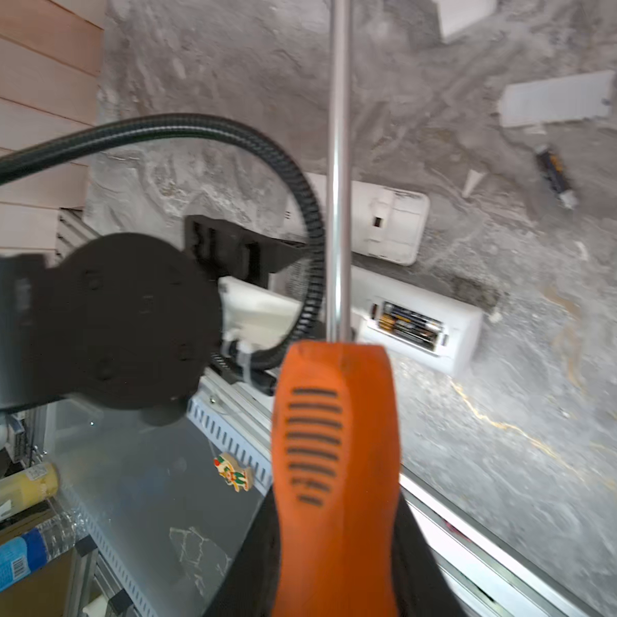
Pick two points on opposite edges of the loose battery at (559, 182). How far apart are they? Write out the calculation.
Actual span ~ 4.1 cm
Edge pixels: (541, 150), (574, 208)
Span in the image = sqrt((574 - 541)**2 + (208 - 150)**2) = 67 px
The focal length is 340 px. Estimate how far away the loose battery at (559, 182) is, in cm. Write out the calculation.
Depth = focal length * actual span / span in the image = 340 * 4.1 / 67 = 20.8 cm
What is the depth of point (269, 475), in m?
0.384
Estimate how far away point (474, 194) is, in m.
0.252
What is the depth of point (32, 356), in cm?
10.4
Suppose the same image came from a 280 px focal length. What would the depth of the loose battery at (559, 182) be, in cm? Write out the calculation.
Depth = focal length * actual span / span in the image = 280 * 4.1 / 67 = 17.1 cm
